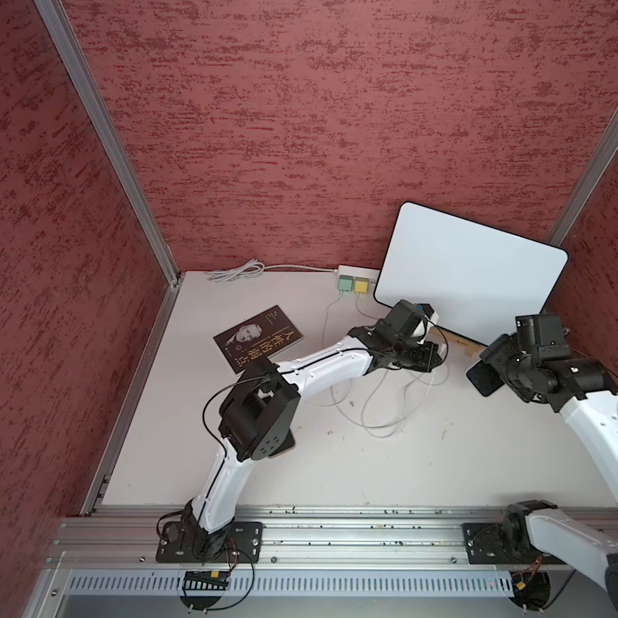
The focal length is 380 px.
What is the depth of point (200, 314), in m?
1.121
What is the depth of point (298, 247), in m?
1.185
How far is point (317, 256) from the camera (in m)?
1.213
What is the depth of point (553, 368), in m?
0.532
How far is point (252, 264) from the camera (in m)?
1.202
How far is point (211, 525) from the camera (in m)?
0.622
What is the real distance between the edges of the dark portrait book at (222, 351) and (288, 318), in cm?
20.8
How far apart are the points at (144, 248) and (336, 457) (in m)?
0.815
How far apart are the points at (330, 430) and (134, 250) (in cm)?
72.4
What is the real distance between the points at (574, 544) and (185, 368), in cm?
89.8
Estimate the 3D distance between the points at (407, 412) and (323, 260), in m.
0.555
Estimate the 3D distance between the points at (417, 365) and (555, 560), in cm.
45.3
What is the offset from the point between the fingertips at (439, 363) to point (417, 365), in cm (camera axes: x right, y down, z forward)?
-6.7, -0.6, -8.0
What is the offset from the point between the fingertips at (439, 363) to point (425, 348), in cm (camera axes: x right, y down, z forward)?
-5.1, -4.2, -8.1
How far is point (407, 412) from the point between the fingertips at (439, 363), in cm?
15.3
